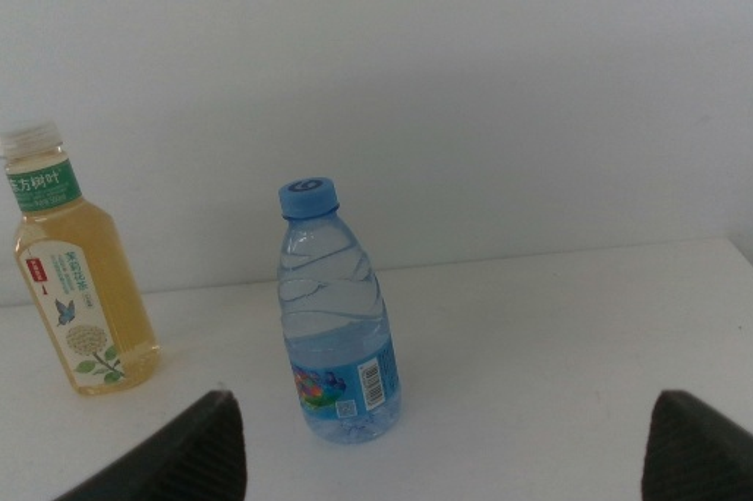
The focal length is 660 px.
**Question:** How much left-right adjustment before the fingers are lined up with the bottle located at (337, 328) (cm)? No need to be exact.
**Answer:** Left: 5 cm

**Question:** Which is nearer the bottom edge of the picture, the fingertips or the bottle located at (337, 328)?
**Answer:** The fingertips

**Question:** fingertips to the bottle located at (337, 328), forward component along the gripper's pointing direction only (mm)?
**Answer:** About 246 mm

